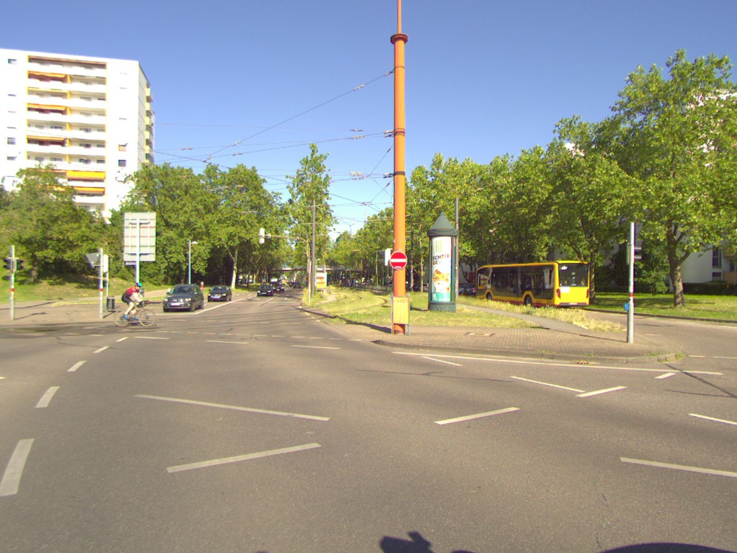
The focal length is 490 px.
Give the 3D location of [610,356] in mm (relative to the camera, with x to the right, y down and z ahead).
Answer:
(5618, 1792, 11641)

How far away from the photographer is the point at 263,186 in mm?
75235

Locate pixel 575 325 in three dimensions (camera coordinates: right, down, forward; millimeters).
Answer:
(7640, 1748, 18457)

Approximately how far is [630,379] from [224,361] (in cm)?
751

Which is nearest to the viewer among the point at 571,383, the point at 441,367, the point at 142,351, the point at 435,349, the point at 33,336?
the point at 571,383

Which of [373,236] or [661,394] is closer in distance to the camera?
[661,394]

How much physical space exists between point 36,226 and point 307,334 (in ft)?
132

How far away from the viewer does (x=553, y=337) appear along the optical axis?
15.1 m

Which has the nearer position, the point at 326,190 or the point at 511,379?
the point at 511,379

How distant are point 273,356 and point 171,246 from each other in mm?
64320

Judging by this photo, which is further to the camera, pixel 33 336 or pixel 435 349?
pixel 33 336

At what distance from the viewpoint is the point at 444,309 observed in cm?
2561

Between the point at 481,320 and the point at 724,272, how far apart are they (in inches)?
1836

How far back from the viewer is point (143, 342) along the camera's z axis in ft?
41.8

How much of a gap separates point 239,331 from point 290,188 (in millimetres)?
30077

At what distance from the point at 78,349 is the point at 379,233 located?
6416 cm

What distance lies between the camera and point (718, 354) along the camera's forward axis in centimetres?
1226

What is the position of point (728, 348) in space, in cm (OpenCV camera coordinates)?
(941, 182, 1325)

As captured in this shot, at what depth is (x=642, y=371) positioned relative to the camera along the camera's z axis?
32.3 ft

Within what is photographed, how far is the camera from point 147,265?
2581 inches

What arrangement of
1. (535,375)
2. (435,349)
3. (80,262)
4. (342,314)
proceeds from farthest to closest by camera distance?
(80,262)
(342,314)
(435,349)
(535,375)

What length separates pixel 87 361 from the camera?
9257 millimetres

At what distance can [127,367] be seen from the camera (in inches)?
340
